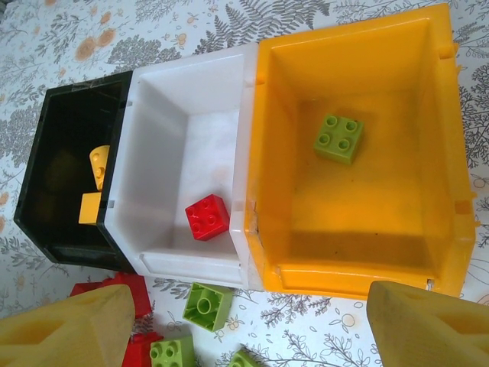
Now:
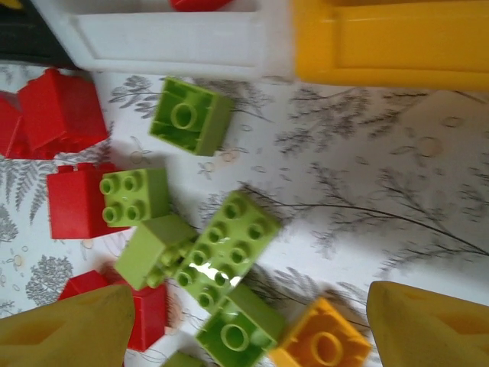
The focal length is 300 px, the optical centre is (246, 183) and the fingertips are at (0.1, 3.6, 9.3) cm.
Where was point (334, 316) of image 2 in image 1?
out of view
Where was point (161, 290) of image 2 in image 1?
out of view
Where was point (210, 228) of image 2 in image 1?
out of view
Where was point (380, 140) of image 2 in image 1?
[321, 315]
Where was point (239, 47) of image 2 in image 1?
[233, 275]
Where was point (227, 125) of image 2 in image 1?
[231, 305]
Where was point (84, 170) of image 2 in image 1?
[139, 342]
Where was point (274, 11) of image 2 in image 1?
[249, 266]
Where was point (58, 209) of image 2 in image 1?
out of view
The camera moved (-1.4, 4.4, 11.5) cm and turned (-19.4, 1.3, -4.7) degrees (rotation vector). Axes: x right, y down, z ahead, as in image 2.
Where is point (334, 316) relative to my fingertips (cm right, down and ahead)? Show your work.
Match in image 1: out of view, so can't triangulate
Estimated depth ≈ 13.9 cm
Right of the camera = (x - centre x) × depth / focal length = (334 - 246) × 13.9 / 300 = 4.1 cm
Down from the camera = (y - centre y) × depth / focal length = (316 - 183) × 13.9 / 300 = 6.2 cm
From the fingertips = (right, down, depth) - fingertips = (4.1, 6.2, 13.9) - (0.1, 3.6, 9.3) = (4.0, 2.6, 4.6) cm
Would closing now pinch that exact spot? no
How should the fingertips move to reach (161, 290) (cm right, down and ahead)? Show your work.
Match in image 1: out of view, so can't triangulate
Estimated depth ≈ 17.6 cm
Right of the camera = (x - centre x) × depth / focal length = (161 - 246) × 17.6 / 300 = -5.0 cm
Down from the camera = (y - centre y) × depth / focal length = (290 - 183) × 17.6 / 300 = 6.3 cm
From the fingertips = (right, down, depth) - fingertips = (-5.0, 6.3, 17.6) - (0.1, 3.6, 9.3) = (-5.1, 2.7, 8.3) cm
Would closing now pinch that exact spot? no
